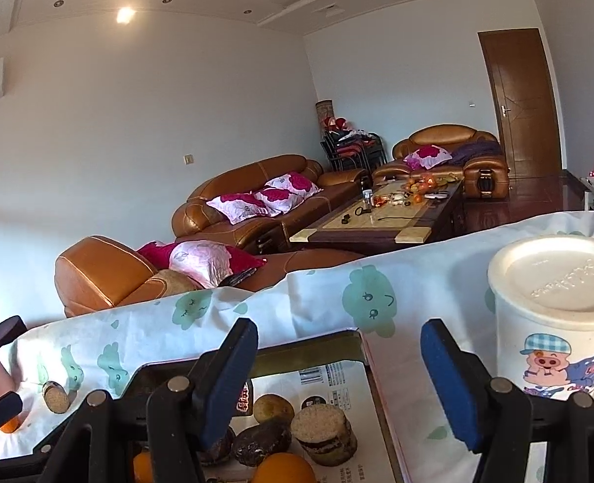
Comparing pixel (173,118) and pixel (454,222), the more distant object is pixel (173,118).
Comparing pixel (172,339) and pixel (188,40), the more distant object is pixel (188,40).
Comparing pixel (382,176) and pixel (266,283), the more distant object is pixel (382,176).
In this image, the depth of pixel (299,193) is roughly 9.8 ft.
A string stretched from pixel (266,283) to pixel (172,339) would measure 3.7 ft.
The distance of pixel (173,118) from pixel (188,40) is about 3.2 ft.
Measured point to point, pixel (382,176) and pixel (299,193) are 3.5 ft apart.
